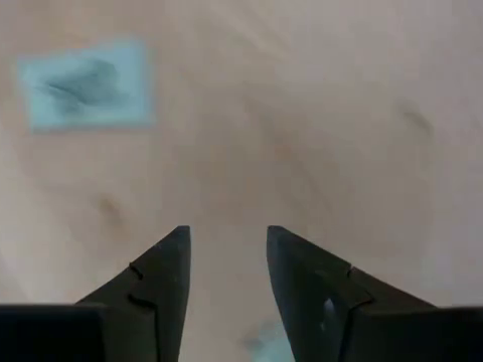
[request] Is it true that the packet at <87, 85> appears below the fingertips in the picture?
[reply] No.
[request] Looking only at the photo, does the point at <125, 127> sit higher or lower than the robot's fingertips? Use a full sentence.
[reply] In the photo, the point at <125, 127> appears higher than the robot's fingertips.
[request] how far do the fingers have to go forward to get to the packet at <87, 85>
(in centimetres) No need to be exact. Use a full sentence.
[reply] Looking down the gripper's axis, the fingertips are behind the packet at <87, 85> by 6 cm.
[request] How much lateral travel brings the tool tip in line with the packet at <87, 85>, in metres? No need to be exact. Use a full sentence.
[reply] In the left-right direction, the packet at <87, 85> is displaced from the claw by 0.06 m left.
